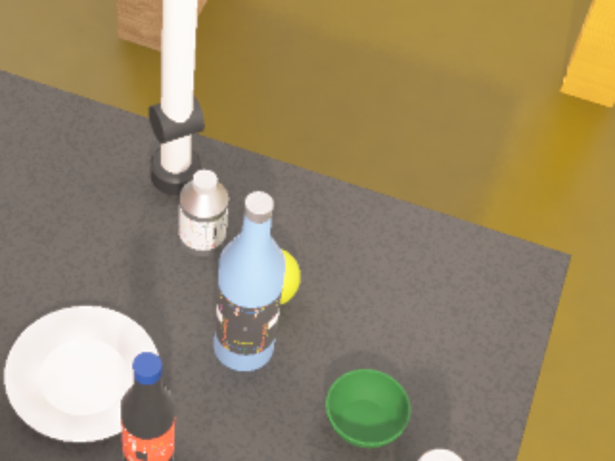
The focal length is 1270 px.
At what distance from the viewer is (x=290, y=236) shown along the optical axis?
66.88 inches

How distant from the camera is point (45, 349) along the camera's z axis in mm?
1555

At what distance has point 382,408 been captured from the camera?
155.6 cm

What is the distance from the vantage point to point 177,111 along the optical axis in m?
1.59

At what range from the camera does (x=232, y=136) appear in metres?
2.64

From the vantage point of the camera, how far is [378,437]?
153.3 cm

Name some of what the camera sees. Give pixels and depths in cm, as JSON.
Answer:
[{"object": "bottle", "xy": [250, 289], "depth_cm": 142.1}, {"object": "plate", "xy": [75, 372], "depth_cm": 154.4}]

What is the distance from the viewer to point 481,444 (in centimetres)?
154.6

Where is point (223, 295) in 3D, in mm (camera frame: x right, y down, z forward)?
(-97, 75, 1460)

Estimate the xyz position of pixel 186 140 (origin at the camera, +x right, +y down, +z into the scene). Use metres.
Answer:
(-0.157, -0.117, 1.652)

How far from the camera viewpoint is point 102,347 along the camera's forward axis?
1568 mm
